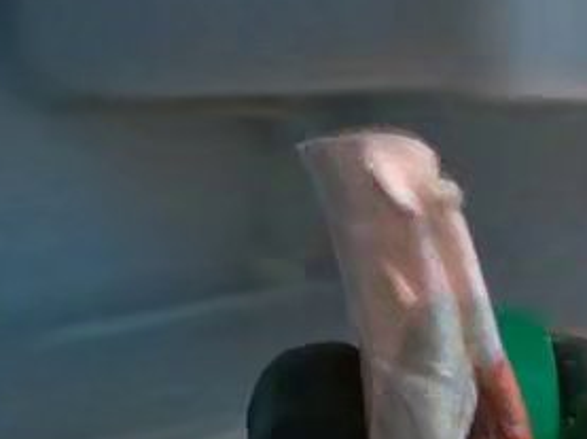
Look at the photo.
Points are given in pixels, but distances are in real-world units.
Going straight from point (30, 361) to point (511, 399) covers 0.32 meters.
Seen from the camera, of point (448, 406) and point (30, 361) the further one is point (30, 361).
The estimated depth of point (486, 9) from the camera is 0.17 meters.
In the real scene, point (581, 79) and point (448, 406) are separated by 0.13 meters, point to point.
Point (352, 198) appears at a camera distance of 0.07 meters.
